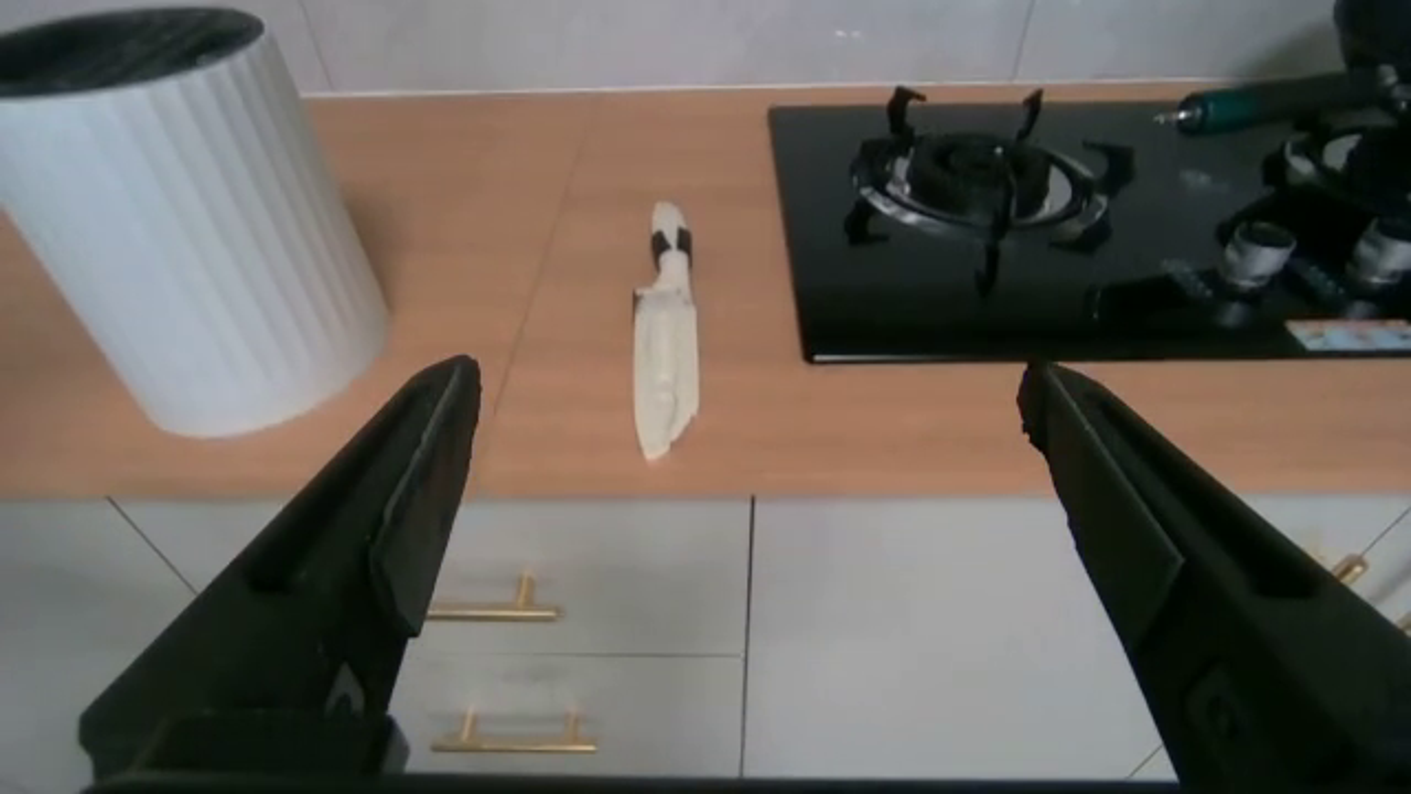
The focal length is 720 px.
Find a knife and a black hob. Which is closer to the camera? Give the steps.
Knife: at (664, 307), depth: about 49.5 cm
Black hob: at (1017, 232), depth: about 57.8 cm
Depths: 49.5 < 57.8
Closer to the camera: knife
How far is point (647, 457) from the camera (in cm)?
41.5
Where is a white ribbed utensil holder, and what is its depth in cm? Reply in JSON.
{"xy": [168, 190], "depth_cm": 33.1}
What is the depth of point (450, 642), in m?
0.591
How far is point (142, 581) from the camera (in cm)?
50.2
